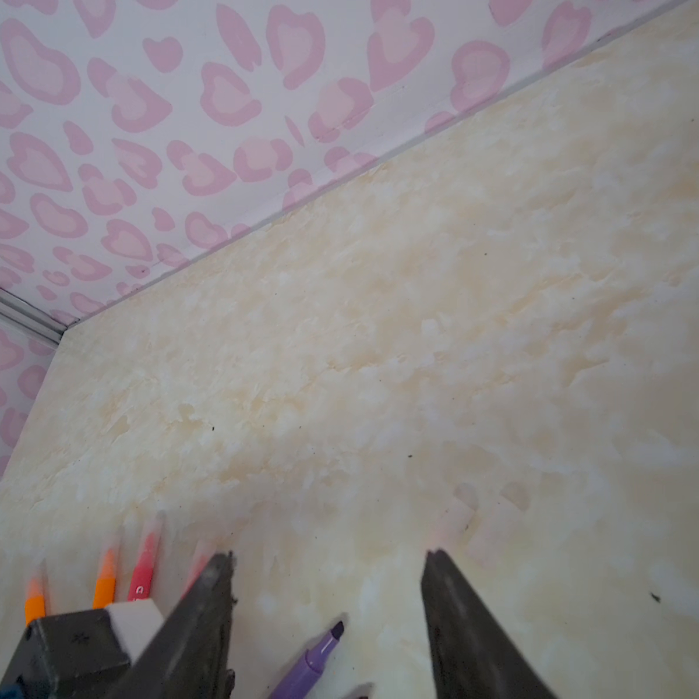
(1) In a mirror-image copy of the picture, is the red pen seen at (151,532) farther left than the purple pen seen at (306,671)?
Solution: no
(2) With col = int(2 * x / width), which index would the orange pen seen at (108,561) get, column 0 or column 1?
Solution: column 0
(3) A cursor meant for the purple pen seen at (306,671) was placed on the red pen seen at (151,532) by mistake. Which direction, as seen in this photo, corrects it: left or right?
Solution: right
(4) Assuming they are the same real size, which would fill less of this camera's frame, the purple pen seen at (306,671) or the red pen seen at (151,532)?
Solution: the red pen
(5) If the image is read out row by row starting from the top, is the red pen seen at (151,532) reached before the purple pen seen at (306,671)?
Solution: yes
(6) With two side-by-side cameras at this spot, which would have the bigger pixel offset between views: the purple pen seen at (306,671) or the red pen seen at (151,532)?
Solution: the purple pen
